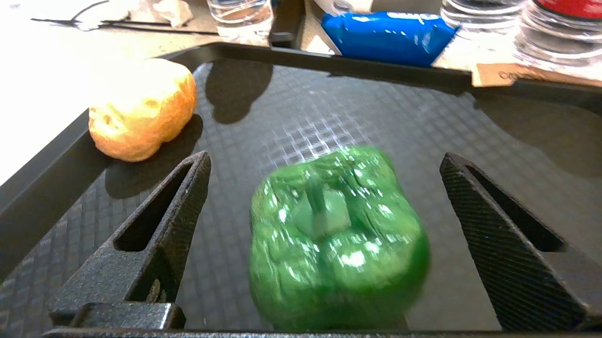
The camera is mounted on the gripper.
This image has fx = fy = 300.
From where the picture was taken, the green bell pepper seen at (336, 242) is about 4.2 inches away.
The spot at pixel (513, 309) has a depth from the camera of 3.1 inches.
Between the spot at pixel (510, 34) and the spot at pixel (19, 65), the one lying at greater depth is the spot at pixel (19, 65).
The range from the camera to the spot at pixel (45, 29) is 16.2 inches.
